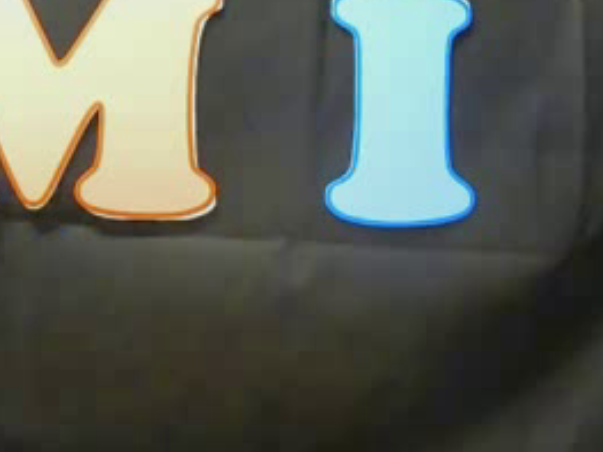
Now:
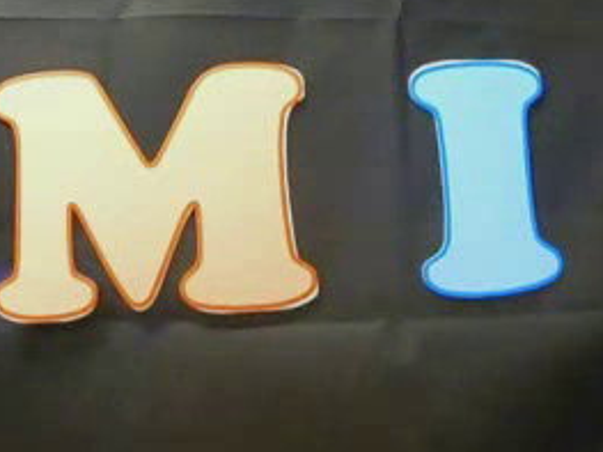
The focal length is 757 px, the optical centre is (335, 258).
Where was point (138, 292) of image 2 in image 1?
[33, 191]
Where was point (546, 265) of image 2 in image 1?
[457, 200]
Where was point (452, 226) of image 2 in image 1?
[361, 149]
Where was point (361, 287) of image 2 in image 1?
[260, 205]
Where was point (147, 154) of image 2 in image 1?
[58, 53]
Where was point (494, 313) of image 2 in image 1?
[397, 244]
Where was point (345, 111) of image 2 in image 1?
[263, 26]
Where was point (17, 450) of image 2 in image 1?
out of view
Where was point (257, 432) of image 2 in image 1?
[140, 349]
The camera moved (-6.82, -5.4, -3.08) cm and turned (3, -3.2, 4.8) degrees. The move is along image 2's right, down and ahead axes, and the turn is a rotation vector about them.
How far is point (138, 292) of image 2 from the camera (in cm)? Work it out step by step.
Match in image 1: (33, 191)
Lens distortion: too large to triangulate
Depth by eye ≈ 81.9 cm
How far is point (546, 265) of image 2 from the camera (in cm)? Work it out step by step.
Match in image 1: (457, 200)
Lens distortion: too large to triangulate
Depth by eye ≈ 87.4 cm
